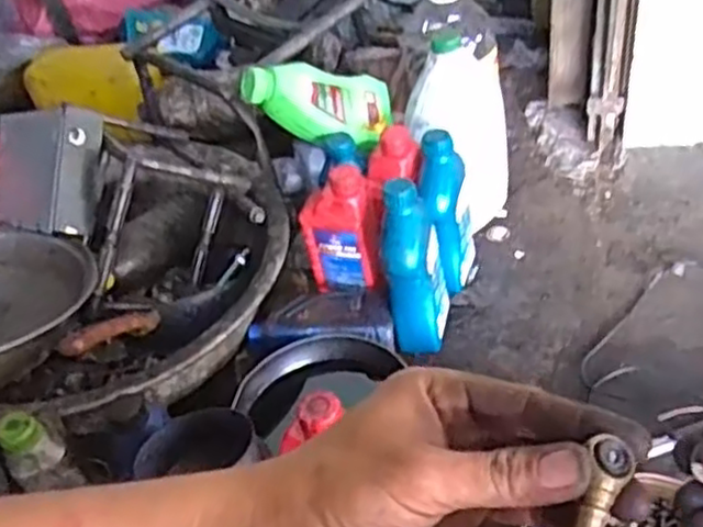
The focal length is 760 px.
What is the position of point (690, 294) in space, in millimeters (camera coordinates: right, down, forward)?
(475, 43, 1039)

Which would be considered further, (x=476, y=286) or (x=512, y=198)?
(x=512, y=198)

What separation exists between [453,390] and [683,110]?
3.757 ft

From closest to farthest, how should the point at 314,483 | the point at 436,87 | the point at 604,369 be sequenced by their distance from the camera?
the point at 314,483 → the point at 604,369 → the point at 436,87

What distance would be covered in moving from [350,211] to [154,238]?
29.5 centimetres

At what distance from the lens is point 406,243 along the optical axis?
3.259ft

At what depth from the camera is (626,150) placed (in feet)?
4.363

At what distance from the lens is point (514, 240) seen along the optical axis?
47.98 inches

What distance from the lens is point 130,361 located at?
1.107 m

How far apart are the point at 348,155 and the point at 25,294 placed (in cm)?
48.1

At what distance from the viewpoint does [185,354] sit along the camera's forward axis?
0.969 m

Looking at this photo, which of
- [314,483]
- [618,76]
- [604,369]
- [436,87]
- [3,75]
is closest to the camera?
[314,483]

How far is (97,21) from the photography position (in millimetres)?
1760

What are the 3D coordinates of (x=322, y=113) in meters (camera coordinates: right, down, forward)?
(-0.040, -0.214, 1.125)

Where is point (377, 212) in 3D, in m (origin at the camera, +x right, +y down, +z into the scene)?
(0.038, -0.072, 1.097)

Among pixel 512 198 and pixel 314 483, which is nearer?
pixel 314 483

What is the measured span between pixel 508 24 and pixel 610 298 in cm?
84.2

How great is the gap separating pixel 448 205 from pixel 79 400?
1.790ft

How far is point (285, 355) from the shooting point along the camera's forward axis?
3.361 feet

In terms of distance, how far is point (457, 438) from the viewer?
318 mm

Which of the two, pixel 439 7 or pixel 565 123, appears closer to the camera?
pixel 439 7

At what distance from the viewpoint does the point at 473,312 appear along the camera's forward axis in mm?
1109

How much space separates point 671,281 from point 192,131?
888 mm
